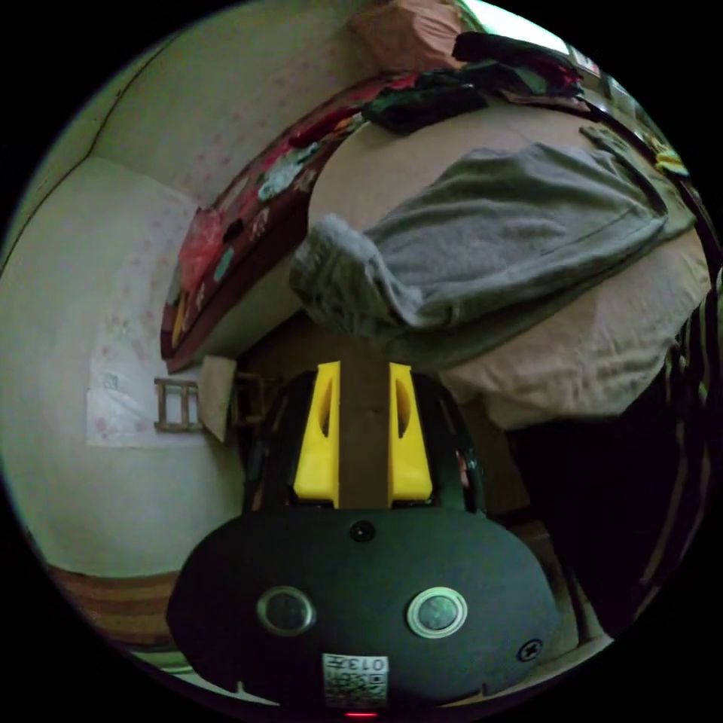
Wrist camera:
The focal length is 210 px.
[INFO] the gray pants at (497, 248) to the spot at (204, 288) dist (meters): 1.8
[INFO] the spot at (222, 287) depth from viewpoint (meters): 1.1
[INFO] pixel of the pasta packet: Not in this picture
